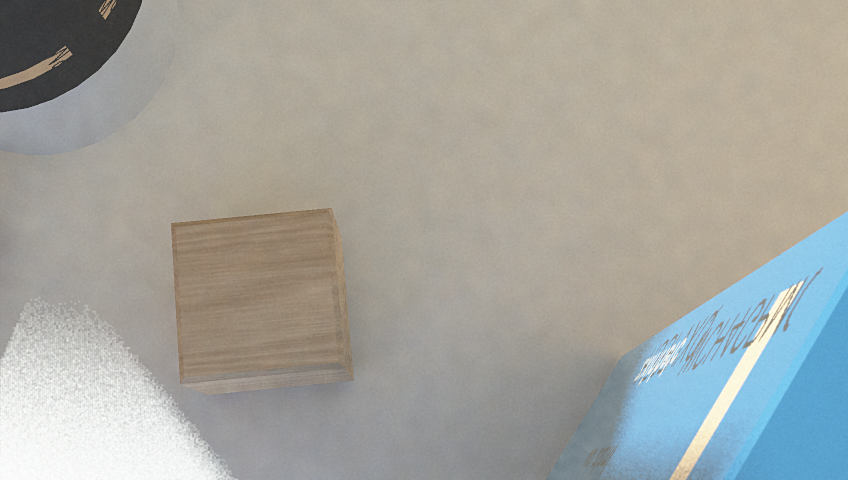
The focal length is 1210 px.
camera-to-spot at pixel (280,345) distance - 29.0 centimetres.
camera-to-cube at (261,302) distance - 29.2 centimetres.
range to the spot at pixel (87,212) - 33.7 centimetres.
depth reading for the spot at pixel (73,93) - 30.5 centimetres.
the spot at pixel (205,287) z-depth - 29.3 centimetres.
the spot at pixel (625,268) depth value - 33.3 centimetres.
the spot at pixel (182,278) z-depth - 29.3 centimetres.
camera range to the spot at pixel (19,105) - 29.8 centimetres.
